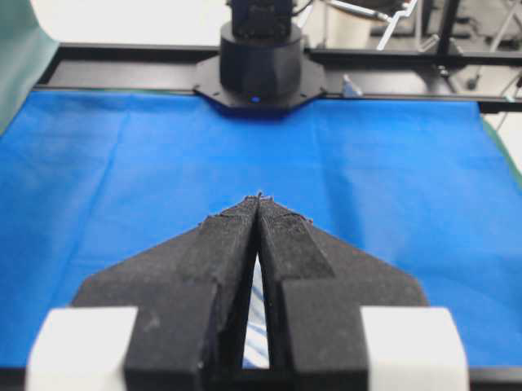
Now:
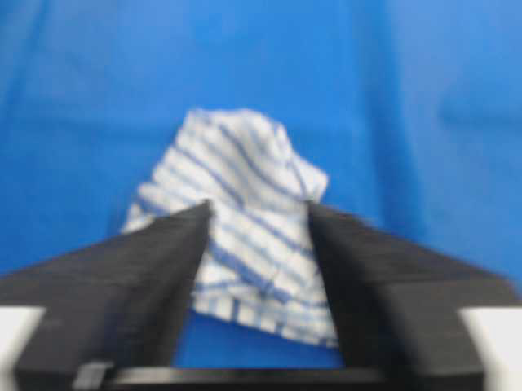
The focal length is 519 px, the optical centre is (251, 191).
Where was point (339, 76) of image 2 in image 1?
hidden
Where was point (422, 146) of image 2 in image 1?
hidden
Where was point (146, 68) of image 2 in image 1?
[176, 234]
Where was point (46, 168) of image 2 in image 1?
hidden
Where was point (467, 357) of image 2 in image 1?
on the gripper
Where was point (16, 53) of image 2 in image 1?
[79, 222]
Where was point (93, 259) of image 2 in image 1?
on the gripper
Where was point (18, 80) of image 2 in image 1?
[79, 240]
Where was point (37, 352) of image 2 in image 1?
on the gripper
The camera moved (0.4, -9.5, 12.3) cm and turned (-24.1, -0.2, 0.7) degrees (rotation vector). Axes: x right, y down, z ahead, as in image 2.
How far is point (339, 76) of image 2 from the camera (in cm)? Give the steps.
Match in image 1: hidden, so can't triangulate
Estimated depth ≈ 45.1 cm
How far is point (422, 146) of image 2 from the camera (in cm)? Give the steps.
Match in image 1: hidden, so can't triangulate
Estimated depth ≈ 41.3 cm
